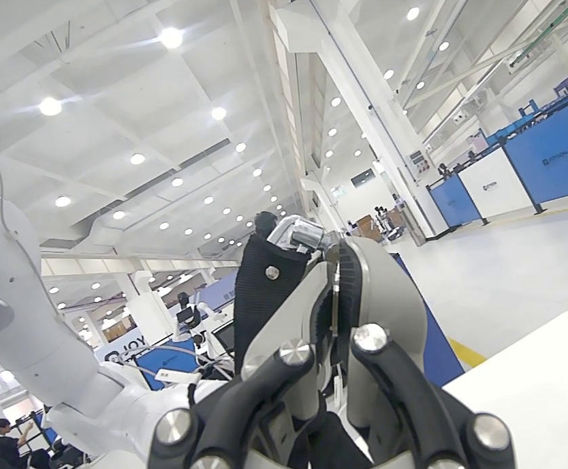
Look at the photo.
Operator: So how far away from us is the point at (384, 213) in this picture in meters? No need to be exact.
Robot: 5.6
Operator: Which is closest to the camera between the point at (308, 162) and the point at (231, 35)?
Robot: point at (231, 35)
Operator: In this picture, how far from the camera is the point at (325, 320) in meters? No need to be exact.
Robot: 0.1
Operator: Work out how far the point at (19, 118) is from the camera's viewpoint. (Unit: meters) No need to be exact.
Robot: 3.5
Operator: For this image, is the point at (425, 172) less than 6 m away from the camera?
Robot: yes
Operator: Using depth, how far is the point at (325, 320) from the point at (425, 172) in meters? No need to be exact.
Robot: 4.7
